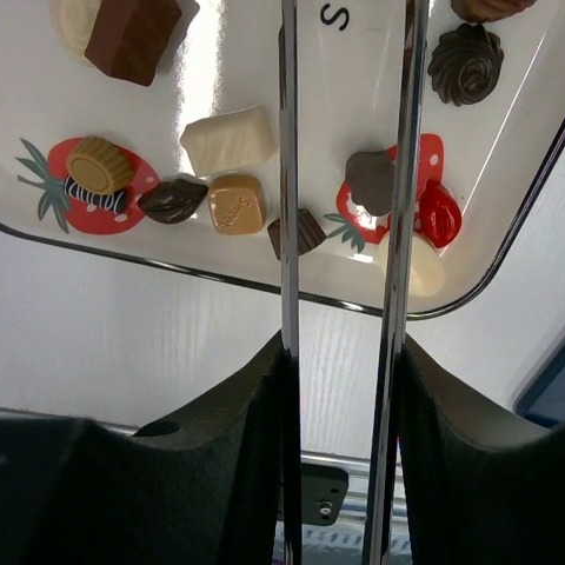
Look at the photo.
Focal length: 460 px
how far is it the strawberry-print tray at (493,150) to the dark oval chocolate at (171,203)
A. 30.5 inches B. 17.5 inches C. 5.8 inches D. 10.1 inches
C. 5.8 inches

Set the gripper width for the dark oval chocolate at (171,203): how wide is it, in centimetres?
1.9 centimetres

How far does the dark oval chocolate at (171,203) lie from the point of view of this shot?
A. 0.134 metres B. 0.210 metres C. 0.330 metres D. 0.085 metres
B. 0.210 metres

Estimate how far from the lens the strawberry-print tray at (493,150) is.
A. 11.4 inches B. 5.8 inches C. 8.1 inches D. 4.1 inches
C. 8.1 inches

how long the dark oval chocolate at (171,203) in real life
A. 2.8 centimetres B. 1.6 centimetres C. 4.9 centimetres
A. 2.8 centimetres

